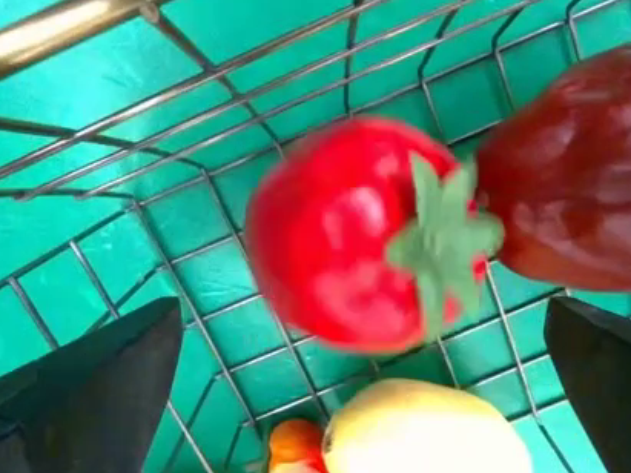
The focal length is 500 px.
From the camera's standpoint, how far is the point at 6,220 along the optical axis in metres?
0.187

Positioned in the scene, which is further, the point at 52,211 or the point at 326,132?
the point at 52,211

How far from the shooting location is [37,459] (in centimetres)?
6.2

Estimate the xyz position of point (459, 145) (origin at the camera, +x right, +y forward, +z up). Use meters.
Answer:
(0.055, 0.187, 0.035)

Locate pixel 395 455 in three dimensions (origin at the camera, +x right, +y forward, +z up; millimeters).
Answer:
(26, 162, -72)

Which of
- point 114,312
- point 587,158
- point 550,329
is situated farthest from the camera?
point 114,312

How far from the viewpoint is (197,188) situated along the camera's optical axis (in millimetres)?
188

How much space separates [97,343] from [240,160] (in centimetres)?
11.3

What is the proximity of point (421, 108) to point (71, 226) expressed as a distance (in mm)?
138

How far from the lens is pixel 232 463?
0.719 feet

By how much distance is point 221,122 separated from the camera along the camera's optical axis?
0.182 m

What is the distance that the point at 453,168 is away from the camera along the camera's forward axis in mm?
140

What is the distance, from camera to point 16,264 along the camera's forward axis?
0.192 metres

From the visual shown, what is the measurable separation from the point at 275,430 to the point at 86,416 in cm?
14.2

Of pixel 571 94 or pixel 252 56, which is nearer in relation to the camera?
pixel 252 56

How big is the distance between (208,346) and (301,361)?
3.9 centimetres

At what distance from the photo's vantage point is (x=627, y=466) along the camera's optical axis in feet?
0.269

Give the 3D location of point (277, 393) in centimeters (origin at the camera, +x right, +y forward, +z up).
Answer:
(-1.6, 21.1, -6.7)

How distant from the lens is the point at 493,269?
0.202m

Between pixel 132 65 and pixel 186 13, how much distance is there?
0.085 feet

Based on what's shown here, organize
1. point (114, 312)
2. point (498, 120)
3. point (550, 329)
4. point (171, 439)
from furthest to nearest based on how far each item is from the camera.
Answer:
point (171, 439), point (498, 120), point (114, 312), point (550, 329)

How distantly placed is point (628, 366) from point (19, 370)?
95 millimetres

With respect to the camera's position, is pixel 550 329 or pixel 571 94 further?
pixel 571 94
